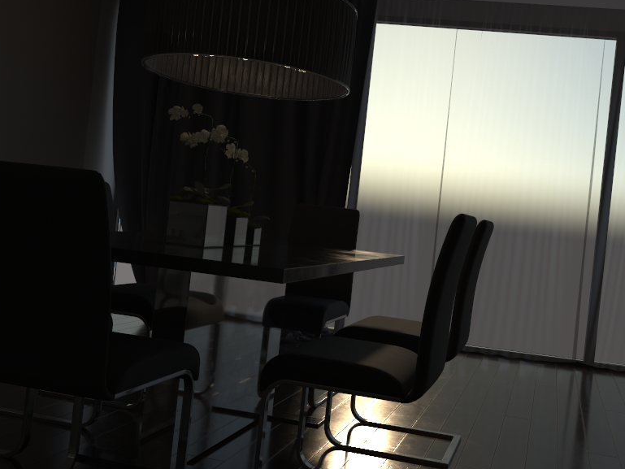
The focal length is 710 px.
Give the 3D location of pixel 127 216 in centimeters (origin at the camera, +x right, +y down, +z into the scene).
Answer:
(-144, -14, 579)

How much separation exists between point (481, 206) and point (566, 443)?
2.42 m

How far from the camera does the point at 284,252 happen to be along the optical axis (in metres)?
2.72

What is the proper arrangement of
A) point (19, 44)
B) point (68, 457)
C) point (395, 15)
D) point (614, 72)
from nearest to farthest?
point (68, 457)
point (19, 44)
point (614, 72)
point (395, 15)

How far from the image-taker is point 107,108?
18.9 ft

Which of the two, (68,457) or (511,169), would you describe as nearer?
(68,457)

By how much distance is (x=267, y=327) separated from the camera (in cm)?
313

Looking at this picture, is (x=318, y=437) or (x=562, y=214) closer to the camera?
(x=318, y=437)

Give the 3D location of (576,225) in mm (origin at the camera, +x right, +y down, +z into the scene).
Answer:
(1939, -64, 5083)

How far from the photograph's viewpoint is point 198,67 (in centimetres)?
276

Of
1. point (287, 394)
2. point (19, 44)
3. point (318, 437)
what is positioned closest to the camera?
point (318, 437)

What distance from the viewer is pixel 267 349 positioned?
3157mm

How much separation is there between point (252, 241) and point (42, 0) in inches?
113

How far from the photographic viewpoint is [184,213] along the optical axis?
252 centimetres

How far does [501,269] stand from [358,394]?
334cm

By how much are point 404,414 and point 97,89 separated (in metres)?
3.57

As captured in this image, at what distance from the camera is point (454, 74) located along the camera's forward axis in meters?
5.30

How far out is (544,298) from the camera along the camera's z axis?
5.17 meters

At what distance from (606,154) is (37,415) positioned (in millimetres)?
4070

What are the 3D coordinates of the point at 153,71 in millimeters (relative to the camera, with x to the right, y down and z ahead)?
(-628, -651, 2918)

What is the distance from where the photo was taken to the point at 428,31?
530cm

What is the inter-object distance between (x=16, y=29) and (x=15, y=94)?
401 millimetres
